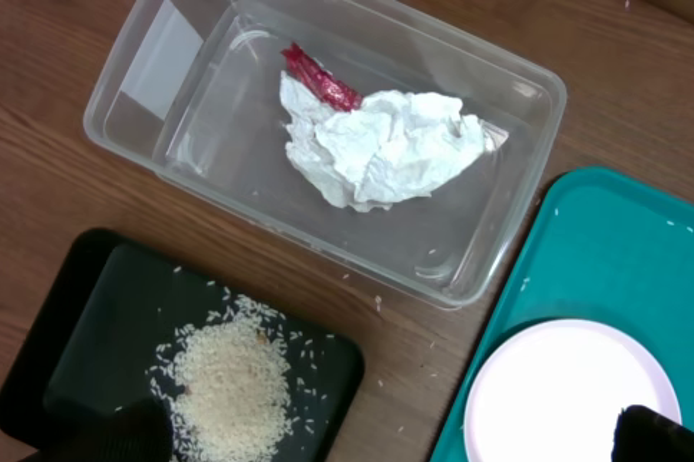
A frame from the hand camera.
[request] how much to nudge the hand left or right for the black tray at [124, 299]
a: 0.247 metres left
b: 0.247 metres right
[reply] a
[request] how much to nudge the hand left or right for the white plate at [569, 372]
a: 0.157 metres right
b: 0.157 metres left
[reply] a
[request] Forward gap along the tool axis between gripper tips and the black tray?
a: 0.292 metres
b: 0.194 metres
c: 0.129 metres
[reply] a
[request] How far in front of the end effector tip, along its axis, is the white plate?
a: 0.137 metres
b: 0.073 metres
c: 0.489 metres
d: 0.259 metres
[reply] d
